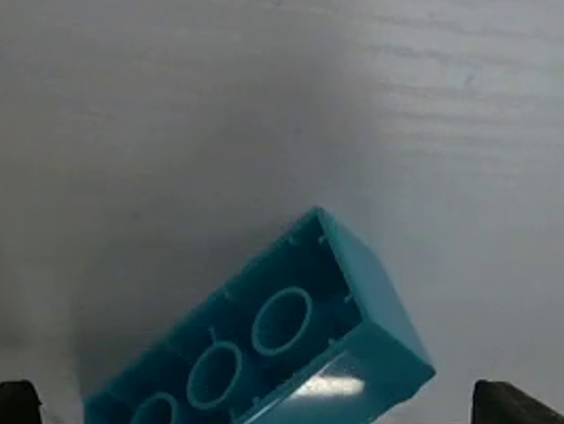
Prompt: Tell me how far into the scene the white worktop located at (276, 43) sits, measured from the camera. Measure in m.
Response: 0.129

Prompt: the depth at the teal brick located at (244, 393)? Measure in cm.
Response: 12.5

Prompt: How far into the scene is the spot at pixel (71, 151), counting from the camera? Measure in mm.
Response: 131

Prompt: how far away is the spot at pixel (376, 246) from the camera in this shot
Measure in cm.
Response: 15.5

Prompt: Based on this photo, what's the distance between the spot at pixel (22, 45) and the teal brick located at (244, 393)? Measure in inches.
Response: 2.4

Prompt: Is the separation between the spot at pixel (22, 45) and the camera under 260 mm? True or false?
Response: true

